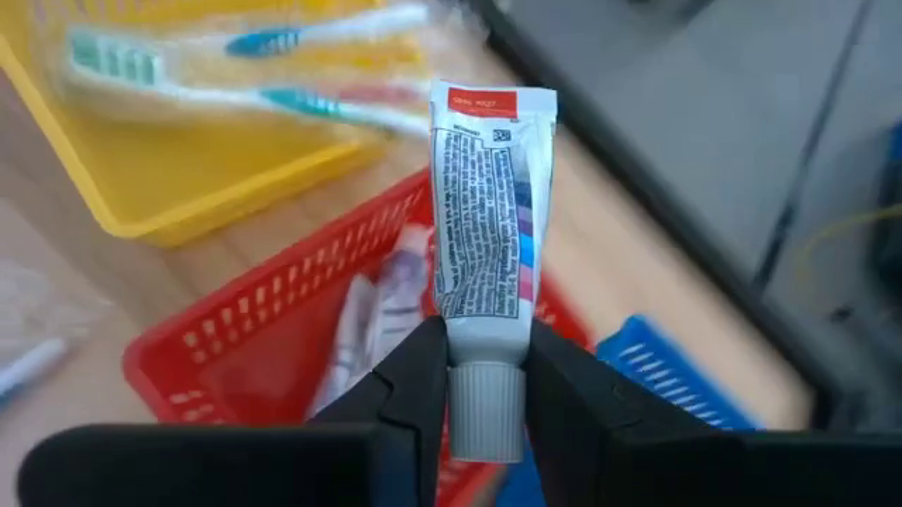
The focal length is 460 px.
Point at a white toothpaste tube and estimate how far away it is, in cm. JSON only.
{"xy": [488, 211], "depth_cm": 10.0}
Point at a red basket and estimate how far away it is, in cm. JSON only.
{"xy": [254, 338], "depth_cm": 20.1}
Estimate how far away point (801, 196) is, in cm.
194.3
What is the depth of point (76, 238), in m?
0.19
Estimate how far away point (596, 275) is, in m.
0.30
